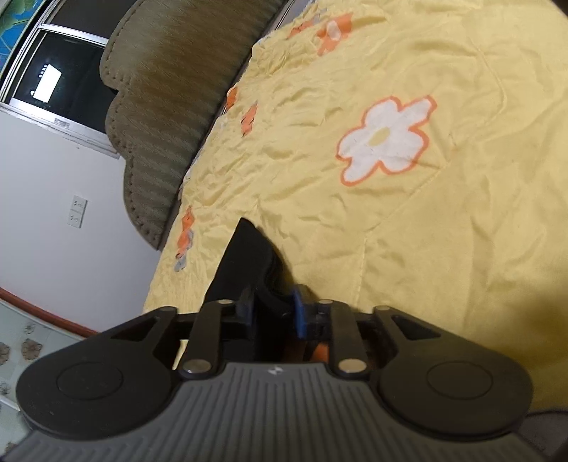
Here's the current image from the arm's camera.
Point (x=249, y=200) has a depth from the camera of 27.9 centimeters.
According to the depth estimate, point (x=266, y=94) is 38.8 centimeters from the camera.
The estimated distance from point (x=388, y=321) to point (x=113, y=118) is 147.7 centimeters.
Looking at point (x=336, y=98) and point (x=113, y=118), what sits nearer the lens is point (x=336, y=98).
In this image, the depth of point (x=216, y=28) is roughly 120.3 centimeters.
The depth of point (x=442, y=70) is 10.8 centimeters.
